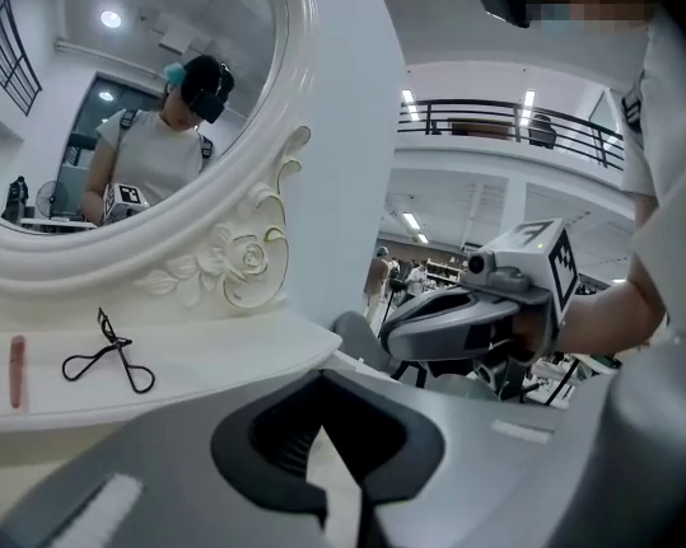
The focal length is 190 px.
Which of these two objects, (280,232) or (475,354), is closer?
(475,354)

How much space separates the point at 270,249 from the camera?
292 mm

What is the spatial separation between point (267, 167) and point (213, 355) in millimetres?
251

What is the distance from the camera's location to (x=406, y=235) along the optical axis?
4249 mm

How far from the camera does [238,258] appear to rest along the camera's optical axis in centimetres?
23.0

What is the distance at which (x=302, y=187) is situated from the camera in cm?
36.3

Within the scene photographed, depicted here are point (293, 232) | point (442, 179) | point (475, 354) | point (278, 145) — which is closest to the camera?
point (475, 354)

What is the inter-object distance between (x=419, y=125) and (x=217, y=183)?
139.07 inches

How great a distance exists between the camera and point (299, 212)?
1.234 feet

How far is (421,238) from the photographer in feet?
13.908

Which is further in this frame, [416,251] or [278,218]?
[416,251]

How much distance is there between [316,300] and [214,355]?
13.43 inches

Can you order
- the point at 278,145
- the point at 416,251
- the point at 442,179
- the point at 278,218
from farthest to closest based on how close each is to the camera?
1. the point at 416,251
2. the point at 442,179
3. the point at 278,218
4. the point at 278,145

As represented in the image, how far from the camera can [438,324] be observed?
0.123m

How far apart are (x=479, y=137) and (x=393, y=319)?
296.7 centimetres

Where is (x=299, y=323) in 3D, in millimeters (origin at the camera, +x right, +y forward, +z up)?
(-75, 323, -88)

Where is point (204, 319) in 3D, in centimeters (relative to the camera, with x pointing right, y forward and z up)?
(-18.8, 21.8, -6.3)

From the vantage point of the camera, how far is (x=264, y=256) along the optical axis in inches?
10.38

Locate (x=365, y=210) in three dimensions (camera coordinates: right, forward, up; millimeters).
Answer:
(79, 627, 213)

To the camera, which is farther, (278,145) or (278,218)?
(278,218)

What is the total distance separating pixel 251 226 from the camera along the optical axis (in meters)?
0.252

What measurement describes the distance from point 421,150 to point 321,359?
3.088 meters

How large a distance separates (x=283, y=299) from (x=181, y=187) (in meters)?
0.244
